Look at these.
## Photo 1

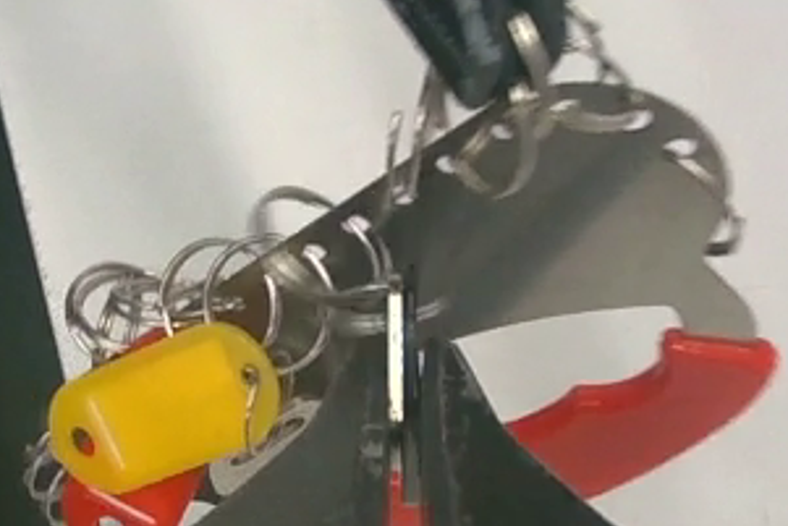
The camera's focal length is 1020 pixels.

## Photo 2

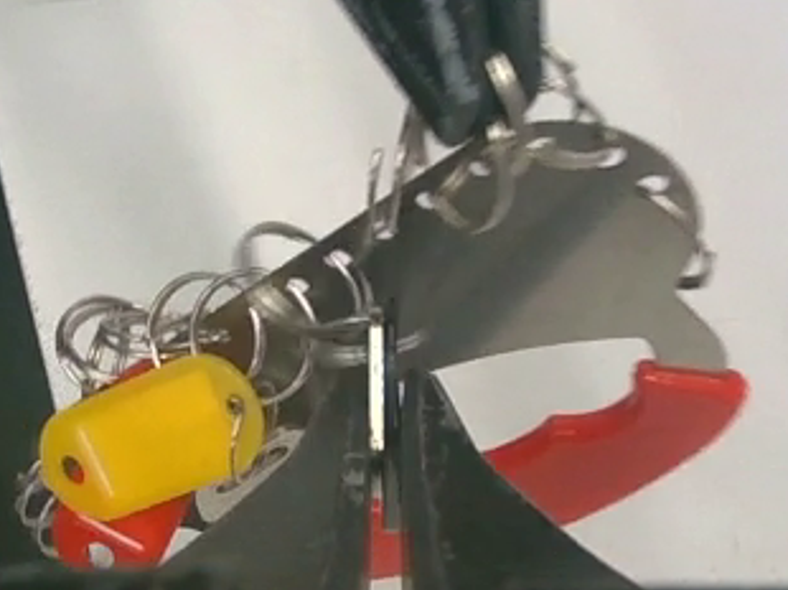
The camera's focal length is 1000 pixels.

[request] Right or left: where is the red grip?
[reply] right
